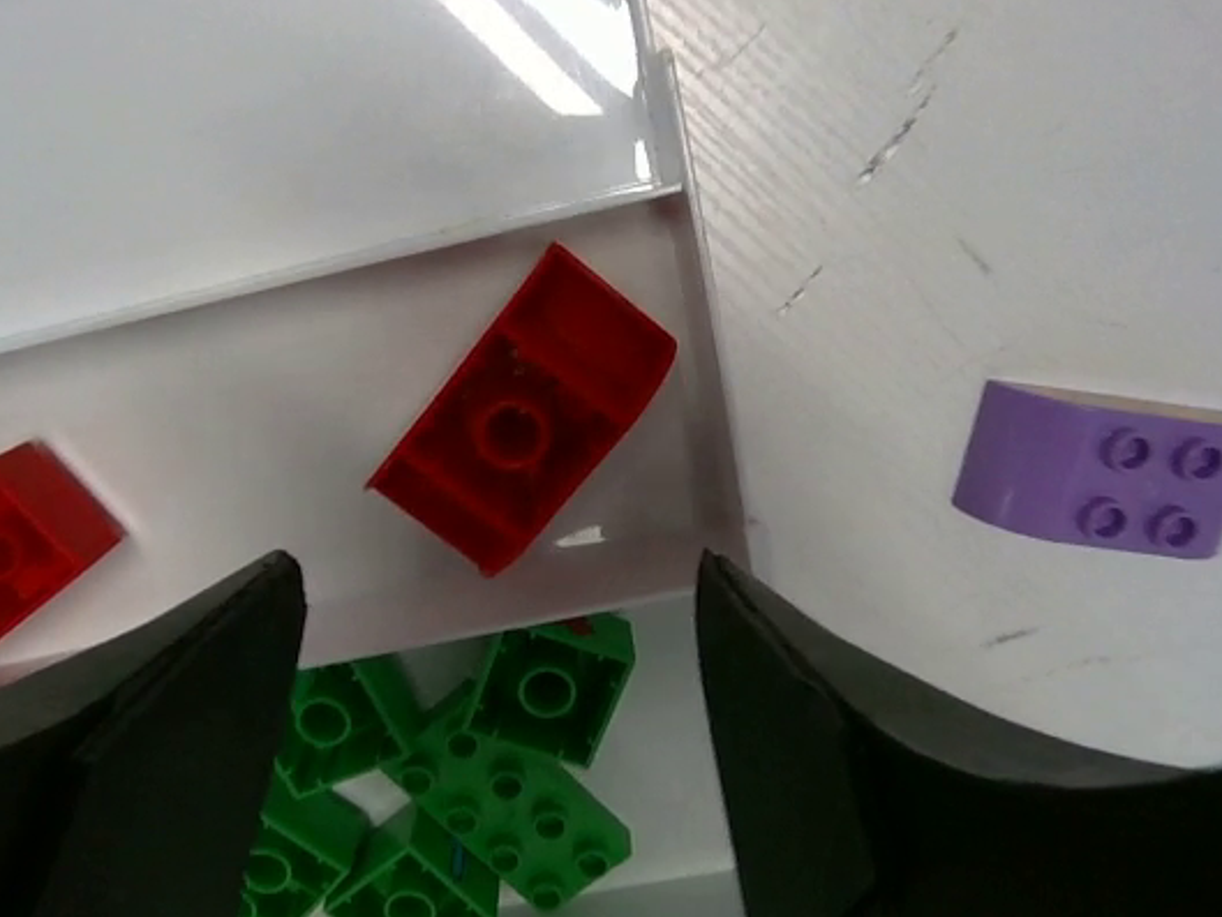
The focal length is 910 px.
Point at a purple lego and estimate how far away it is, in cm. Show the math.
Position in the image: (1061, 465)
Opposite edges: (1096, 547), (1118, 398)
Size in pixels = √((1118 - 1096)² + (547 - 398)²) = 151 px
Real size ≈ 3.3 cm
Distance from the camera = focal length × real size / size in pixels = 910 × 3.3 / 151 = 19.9 cm
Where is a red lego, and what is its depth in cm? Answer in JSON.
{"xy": [19, 527], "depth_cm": 19.9}
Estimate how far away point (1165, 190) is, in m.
0.195
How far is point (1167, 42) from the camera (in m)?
0.186
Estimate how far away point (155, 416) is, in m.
0.213
